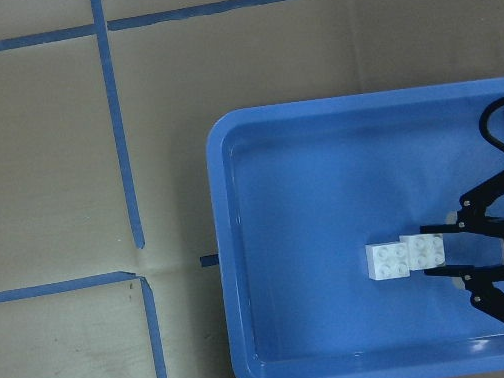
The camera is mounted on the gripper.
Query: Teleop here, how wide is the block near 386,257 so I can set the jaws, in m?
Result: 0.035 m
